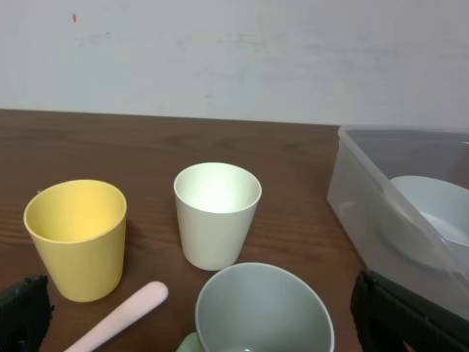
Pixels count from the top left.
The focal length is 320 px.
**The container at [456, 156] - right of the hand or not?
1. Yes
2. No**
1.

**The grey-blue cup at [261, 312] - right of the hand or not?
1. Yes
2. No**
1.

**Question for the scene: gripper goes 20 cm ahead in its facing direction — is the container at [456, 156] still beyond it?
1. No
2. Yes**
2.

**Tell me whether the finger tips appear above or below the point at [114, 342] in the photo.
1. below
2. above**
2.

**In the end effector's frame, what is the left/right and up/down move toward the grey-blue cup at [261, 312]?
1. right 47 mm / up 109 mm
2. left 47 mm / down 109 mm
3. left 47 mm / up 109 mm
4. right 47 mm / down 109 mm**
4.

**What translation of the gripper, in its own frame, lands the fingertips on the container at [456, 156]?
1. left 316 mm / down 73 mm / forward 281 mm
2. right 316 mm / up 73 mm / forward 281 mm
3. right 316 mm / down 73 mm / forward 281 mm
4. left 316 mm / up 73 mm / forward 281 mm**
3.

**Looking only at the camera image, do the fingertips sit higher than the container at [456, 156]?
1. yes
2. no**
2.

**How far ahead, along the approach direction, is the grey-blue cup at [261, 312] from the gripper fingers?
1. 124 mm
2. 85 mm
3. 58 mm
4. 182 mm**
2.

